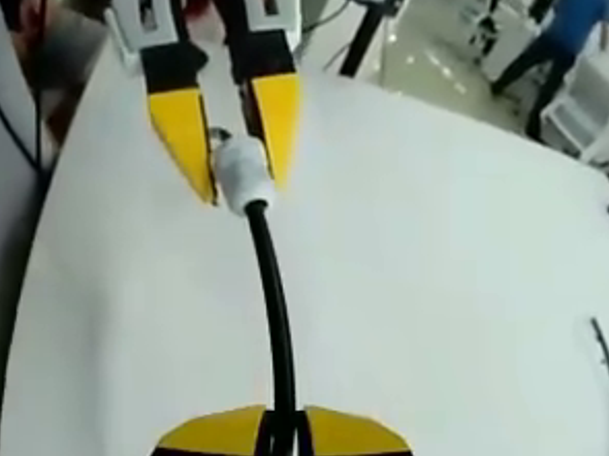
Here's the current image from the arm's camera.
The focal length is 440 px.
Depth reading at the gland near x=240, y=174?
Answer: It's 6.2 inches away.
Depth reading at the spot at x=308, y=438?
Answer: It's 3.7 inches away.
Depth reading at the spot at x=385, y=135?
Answer: It's 22.8 inches away.
Depth reading at the spot at x=250, y=215?
Answer: It's 6.0 inches away.
Depth reading at the spot at x=364, y=205?
Answer: It's 17.8 inches away.
Depth reading at the spot at x=209, y=234?
Answer: It's 13.5 inches away.
